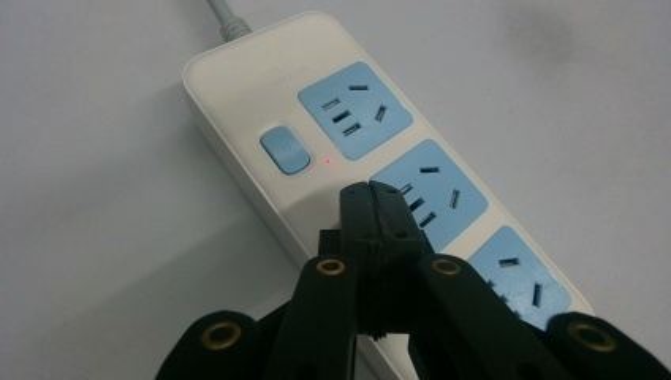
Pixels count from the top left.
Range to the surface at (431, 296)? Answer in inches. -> Maybe 2.6in.
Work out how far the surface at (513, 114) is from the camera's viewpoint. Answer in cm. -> Estimated at 18.5cm.
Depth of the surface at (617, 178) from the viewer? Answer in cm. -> 18.2cm or so.
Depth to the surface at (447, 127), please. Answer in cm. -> 17.3cm or so.
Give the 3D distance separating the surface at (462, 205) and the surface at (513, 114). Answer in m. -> It's about 0.091m.
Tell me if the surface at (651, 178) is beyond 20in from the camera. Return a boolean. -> false
